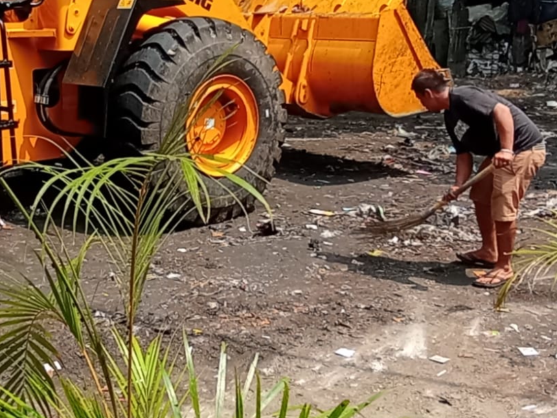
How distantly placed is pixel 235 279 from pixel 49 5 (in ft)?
7.03

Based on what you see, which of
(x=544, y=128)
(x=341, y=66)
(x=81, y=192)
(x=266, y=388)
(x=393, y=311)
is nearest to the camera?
(x=81, y=192)

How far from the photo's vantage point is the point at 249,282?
4912 mm

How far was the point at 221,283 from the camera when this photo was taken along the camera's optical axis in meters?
4.87

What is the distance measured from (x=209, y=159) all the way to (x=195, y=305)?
2362 mm

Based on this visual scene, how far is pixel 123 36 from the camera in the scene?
5293mm

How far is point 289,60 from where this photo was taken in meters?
7.40

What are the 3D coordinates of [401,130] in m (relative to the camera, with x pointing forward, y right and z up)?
(9.76, 1.37, 0.89)

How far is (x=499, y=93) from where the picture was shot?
14083 mm

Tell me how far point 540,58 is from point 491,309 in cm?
1267

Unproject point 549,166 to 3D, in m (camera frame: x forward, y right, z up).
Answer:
(7.97, 2.42, 0.39)

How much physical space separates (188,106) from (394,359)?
2455 millimetres

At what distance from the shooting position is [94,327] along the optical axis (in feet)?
6.91

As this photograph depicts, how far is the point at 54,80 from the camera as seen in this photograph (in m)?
5.36

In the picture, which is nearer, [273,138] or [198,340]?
[198,340]

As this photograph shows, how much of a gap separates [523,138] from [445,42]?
10811mm

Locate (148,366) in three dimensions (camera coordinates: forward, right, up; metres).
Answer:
(2.21, -0.34, -0.41)

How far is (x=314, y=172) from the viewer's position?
7728 mm

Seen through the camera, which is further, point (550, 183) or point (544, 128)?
point (544, 128)

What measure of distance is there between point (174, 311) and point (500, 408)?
1690mm

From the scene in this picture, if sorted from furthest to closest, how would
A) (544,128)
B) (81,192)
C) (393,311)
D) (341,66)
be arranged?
(544,128) > (341,66) > (393,311) > (81,192)

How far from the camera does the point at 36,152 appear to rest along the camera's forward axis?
5329mm
